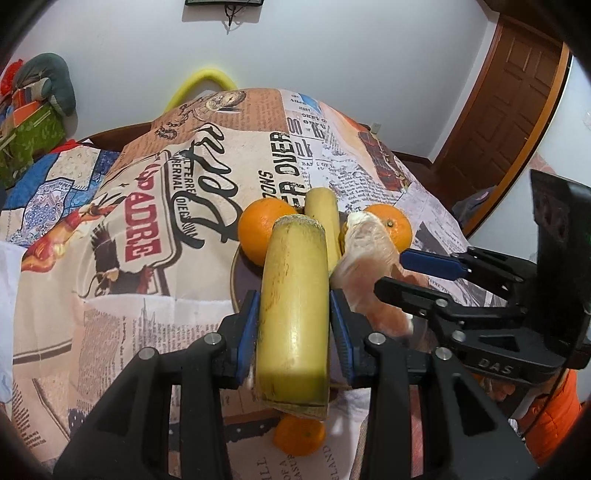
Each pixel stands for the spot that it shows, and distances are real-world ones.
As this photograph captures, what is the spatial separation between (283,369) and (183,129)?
18.95 inches

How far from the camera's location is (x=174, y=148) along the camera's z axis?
338 mm

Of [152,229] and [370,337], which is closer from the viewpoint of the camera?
[370,337]

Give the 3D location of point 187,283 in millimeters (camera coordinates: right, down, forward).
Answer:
(-92, 38, 172)

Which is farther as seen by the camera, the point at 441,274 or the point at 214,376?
the point at 441,274

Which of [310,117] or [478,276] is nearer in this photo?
[478,276]

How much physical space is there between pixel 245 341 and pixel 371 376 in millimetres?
48

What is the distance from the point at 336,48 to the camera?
3.322 ft

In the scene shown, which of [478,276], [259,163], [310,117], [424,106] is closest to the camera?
[478,276]

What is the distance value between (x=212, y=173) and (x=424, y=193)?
414mm

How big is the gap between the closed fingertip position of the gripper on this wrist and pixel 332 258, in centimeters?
6.9

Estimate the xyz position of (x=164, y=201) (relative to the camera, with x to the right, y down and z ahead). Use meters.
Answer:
(-0.154, -0.042, 0.230)

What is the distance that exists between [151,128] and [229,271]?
2.124 feet

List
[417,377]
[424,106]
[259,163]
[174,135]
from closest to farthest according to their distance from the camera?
[417,377] < [259,163] < [174,135] < [424,106]

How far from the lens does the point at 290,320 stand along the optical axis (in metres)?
0.096

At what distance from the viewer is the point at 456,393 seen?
0.047 meters

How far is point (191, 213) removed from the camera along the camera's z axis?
0.239 m

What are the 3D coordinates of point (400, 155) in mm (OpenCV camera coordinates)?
(990, -783, 1897)

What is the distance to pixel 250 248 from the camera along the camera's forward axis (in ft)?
0.579

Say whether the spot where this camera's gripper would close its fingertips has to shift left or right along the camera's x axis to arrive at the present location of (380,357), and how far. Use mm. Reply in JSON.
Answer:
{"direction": "right", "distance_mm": 29}

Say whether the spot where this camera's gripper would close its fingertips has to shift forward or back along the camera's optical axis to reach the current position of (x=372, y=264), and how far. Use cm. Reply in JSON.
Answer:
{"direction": "forward", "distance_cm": 4.7}

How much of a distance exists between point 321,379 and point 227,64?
4.581 feet

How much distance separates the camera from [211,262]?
0.194 meters

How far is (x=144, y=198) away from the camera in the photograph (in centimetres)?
21.5

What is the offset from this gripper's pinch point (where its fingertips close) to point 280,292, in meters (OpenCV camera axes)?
(-0.007, -0.009, -0.027)

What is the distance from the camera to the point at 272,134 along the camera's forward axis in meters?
0.396

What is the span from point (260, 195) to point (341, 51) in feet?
4.478
